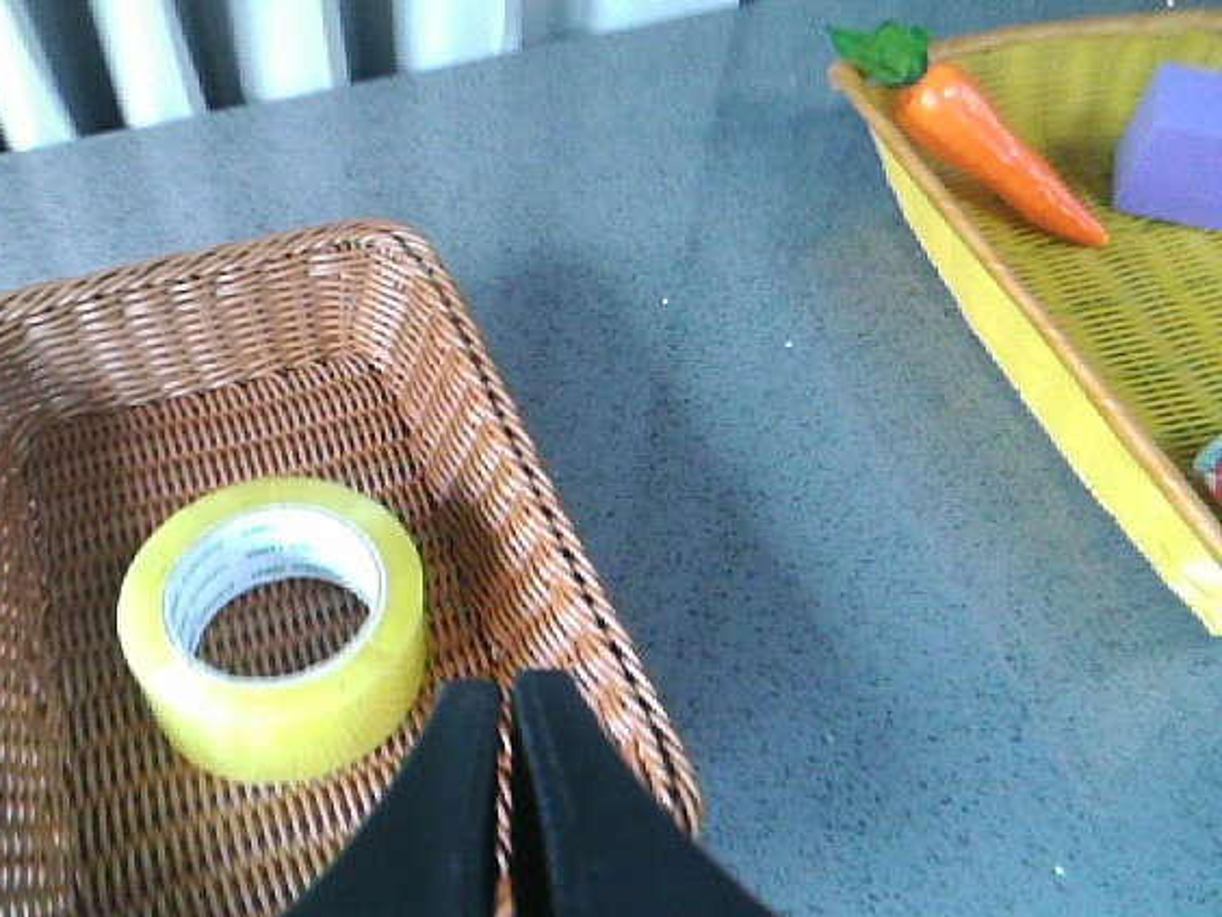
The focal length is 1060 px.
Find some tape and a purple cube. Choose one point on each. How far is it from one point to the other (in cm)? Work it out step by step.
Tape: at (304, 725), depth ≈ 37.0 cm
Purple cube: at (1171, 146), depth ≈ 57.2 cm
Gap in the image plane ≈ 49.6 cm
Depth gap = 57.2 − 37.0 = 20.2 cm
Straight-line distance = √(gap in the image plane² + depth gap²) = √(49.6² + 20.2²) = 53.6 cm
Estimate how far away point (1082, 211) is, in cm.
58.1
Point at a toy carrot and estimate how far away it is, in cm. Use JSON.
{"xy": [945, 109], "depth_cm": 57.1}
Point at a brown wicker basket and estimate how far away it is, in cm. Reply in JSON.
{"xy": [83, 872], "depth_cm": 38.0}
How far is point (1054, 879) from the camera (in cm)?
39.9
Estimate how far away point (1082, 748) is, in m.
0.428
